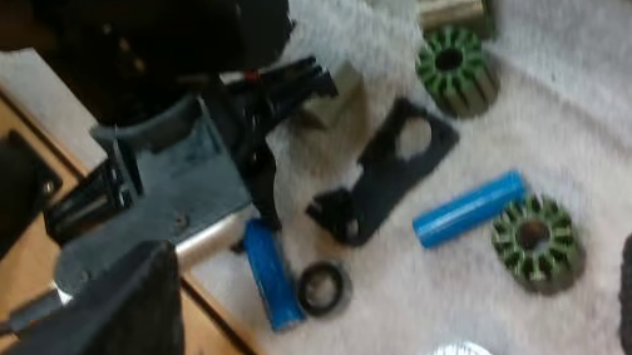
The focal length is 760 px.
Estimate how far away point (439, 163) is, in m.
0.44
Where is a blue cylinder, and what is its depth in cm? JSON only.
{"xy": [480, 203], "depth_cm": 40.0}
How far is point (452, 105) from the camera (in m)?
0.43
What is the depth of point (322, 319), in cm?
42.4
